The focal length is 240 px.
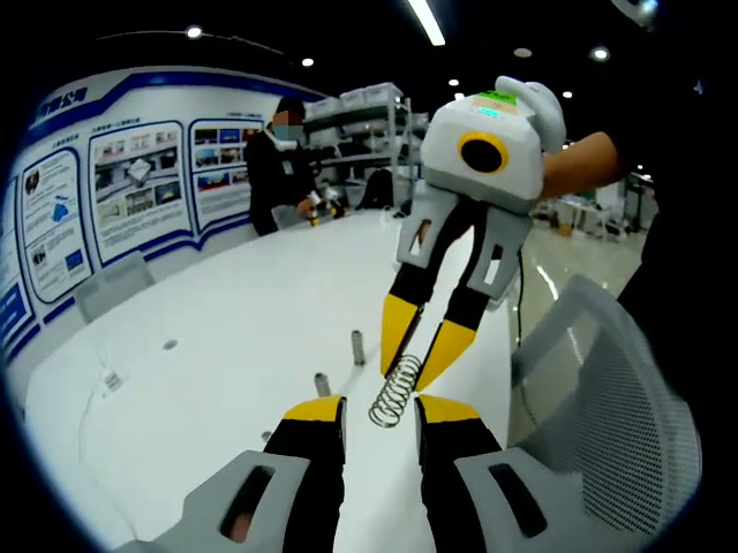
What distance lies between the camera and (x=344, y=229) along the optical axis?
1213mm

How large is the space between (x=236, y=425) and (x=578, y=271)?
338.8 cm

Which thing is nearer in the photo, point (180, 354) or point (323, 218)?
point (180, 354)

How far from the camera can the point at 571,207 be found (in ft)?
10.953

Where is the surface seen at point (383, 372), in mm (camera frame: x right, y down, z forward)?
(4, 54, 138)

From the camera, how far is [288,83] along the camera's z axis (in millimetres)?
2237

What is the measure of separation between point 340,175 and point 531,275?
2.869m

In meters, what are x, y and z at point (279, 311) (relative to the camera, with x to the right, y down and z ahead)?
(-0.207, 0.063, 0.495)

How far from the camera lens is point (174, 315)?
1.574 feet

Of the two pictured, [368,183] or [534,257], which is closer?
[368,183]

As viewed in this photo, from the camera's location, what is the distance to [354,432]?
239 mm

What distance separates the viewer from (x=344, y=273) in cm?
67.1

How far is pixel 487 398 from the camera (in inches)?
10.44

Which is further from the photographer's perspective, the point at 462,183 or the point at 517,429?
the point at 517,429

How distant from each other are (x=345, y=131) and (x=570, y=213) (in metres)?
4.273

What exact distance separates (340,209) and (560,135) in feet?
5.115

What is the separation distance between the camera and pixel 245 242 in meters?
2.325

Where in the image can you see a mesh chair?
(623, 393)
